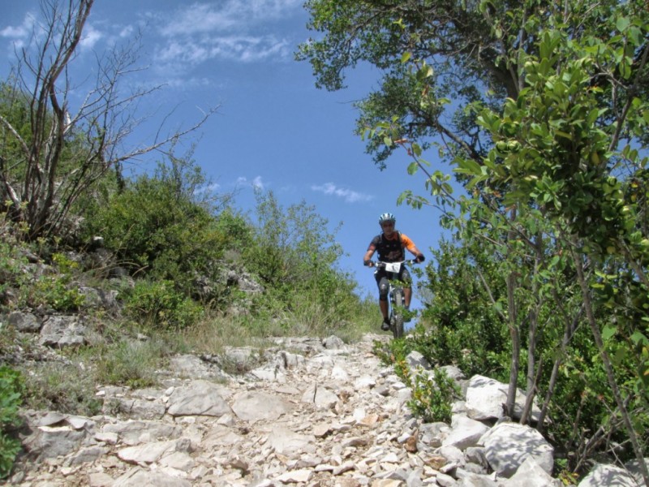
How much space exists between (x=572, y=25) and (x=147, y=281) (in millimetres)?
6453

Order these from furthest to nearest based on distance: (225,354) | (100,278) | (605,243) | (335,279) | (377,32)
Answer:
(377,32) → (335,279) → (100,278) → (225,354) → (605,243)

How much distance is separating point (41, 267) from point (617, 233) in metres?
6.84

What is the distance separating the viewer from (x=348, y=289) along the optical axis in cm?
1054

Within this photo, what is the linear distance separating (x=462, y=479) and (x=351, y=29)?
11.3 metres

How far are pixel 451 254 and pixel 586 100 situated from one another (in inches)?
187

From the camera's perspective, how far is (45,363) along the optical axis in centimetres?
473

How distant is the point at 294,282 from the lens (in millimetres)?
10633

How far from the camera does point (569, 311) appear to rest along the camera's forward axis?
312 cm

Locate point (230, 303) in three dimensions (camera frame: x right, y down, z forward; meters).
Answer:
(-1.57, 1.00, 8.43)

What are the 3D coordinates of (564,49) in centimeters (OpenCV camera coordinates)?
(121, -98, 254)

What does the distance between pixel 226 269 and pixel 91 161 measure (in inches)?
125

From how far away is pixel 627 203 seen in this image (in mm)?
2166

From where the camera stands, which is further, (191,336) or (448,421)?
(191,336)

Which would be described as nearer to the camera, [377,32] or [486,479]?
[486,479]

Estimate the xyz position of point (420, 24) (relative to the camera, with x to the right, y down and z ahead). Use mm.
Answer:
(2251, -5119, 11766)

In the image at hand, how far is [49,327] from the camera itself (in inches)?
221

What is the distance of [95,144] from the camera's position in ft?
27.3

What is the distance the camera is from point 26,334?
17.4ft

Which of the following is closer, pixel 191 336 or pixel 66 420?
pixel 66 420

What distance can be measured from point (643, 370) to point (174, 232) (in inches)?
302

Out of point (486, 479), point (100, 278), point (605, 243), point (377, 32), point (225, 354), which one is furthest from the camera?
point (377, 32)

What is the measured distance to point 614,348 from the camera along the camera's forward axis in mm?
3207
